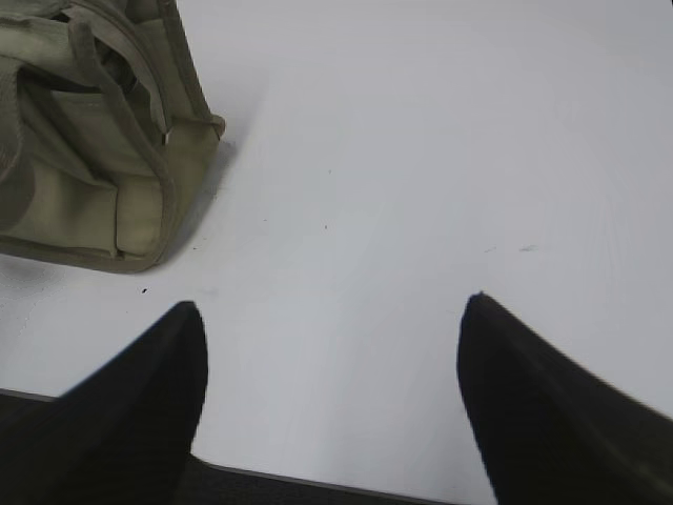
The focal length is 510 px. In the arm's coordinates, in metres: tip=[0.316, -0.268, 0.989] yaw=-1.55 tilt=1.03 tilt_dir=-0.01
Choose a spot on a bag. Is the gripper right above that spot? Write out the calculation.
Bag: pixel (95, 136)
Going straight down, the gripper lands at: (309, 493)
Offset right in the picture ≈ -0.136 m
Offset up in the picture ≈ 0.185 m
Picture right, in the arm's axes = (cos(yaw), sin(yaw)) = (cos(-1.55), sin(-1.55)) = (0.021, -1.000)
Picture up, in the arm's axes = (-sin(yaw), cos(yaw)) = (1.000, 0.021)
Move = offset right * picture right + offset up * picture up = -0.136 * (0.021, -1.000) + 0.185 * (1.000, 0.021) = (0.182, 0.140) m
Goal = tip + move = (0.316, -0.268) + (0.182, 0.140) = (0.498, -0.128) m
Length of the move = sqrt(0.182^2 + 0.140^2) = 0.230 m
Lined up (within 0.02 m)? 0.230 >= 0.02, so no
